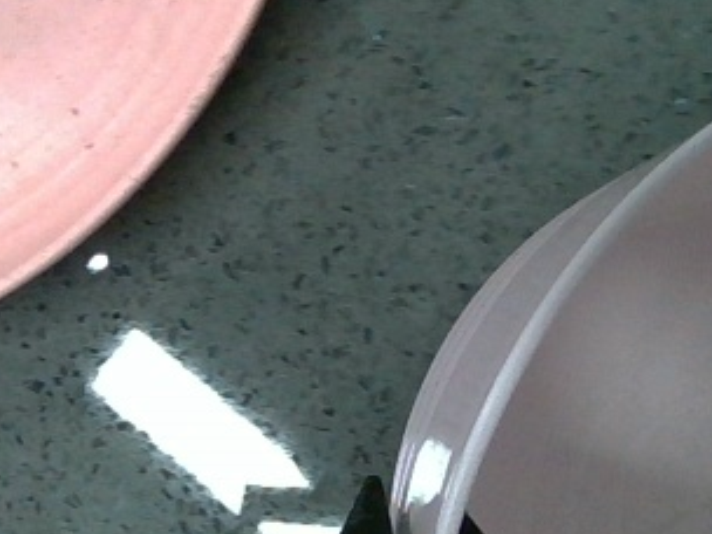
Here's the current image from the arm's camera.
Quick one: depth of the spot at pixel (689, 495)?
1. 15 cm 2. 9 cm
1.
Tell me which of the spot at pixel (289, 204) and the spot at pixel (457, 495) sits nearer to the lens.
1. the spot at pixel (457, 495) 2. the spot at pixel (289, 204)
1.
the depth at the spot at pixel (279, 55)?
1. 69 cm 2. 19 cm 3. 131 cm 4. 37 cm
2.
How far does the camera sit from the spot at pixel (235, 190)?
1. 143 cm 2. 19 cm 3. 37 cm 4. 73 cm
2.
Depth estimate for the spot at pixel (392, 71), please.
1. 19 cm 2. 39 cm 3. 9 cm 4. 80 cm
1.
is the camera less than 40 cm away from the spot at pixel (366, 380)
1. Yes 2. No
1.
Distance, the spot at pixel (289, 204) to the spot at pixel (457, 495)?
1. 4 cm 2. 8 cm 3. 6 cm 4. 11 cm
4.
